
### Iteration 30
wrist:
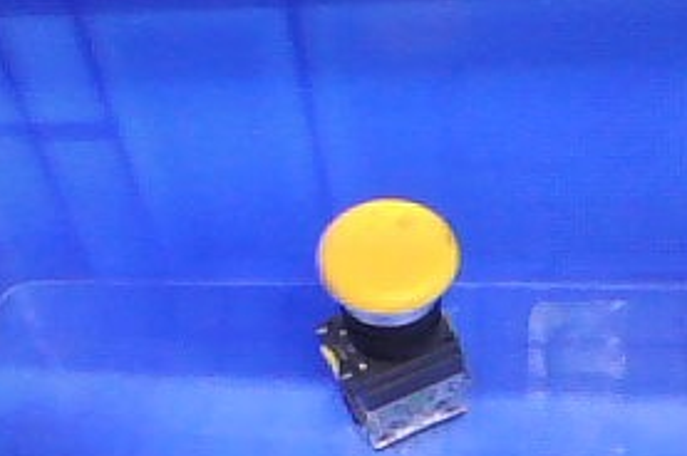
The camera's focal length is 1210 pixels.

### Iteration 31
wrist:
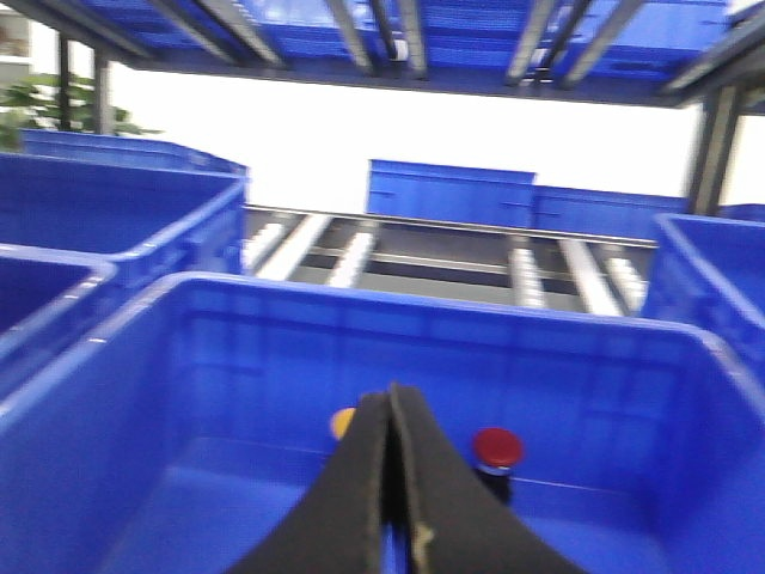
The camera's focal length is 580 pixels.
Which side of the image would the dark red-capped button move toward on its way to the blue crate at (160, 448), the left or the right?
Left
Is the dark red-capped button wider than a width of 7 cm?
Nope
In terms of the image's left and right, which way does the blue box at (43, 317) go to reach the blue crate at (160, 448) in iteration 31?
Right
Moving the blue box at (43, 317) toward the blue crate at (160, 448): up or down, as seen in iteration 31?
Down
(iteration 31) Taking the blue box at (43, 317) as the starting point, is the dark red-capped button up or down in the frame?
Down
